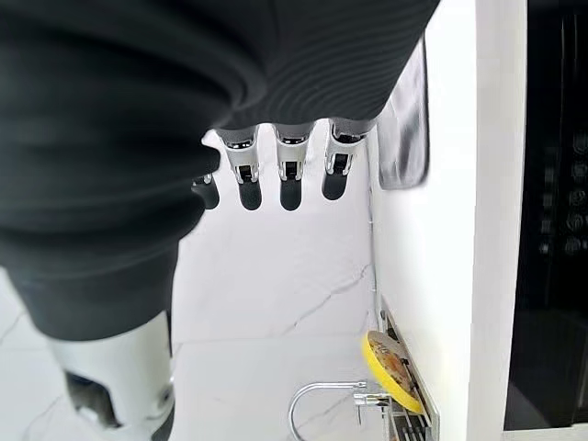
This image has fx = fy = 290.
Q1. Find the distance between the surface at column 129, row 399 and the surface at column 472, row 142. In centimetres, please. Return JSON.
A1. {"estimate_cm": 34.1}

Q2. checking depth order, the surface at column 129, row 399 or the surface at column 514, row 133 nearer the camera? Return JSON.
A2. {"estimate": "surface at column 129, row 399"}

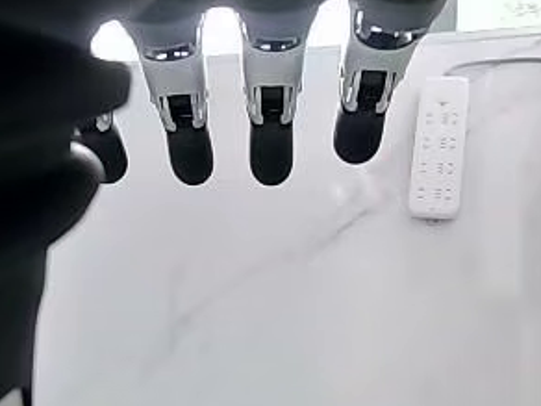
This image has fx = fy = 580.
Q3. Find the distance between the surface at column 308, row 12 and the surface at column 377, row 201. In centimetres, please. Return JSON.
A3. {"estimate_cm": 77.5}

Q4. checking depth order, the surface at column 384, row 75 or the surface at column 308, row 12 nearer the camera? Return JSON.
A4. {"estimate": "surface at column 308, row 12"}

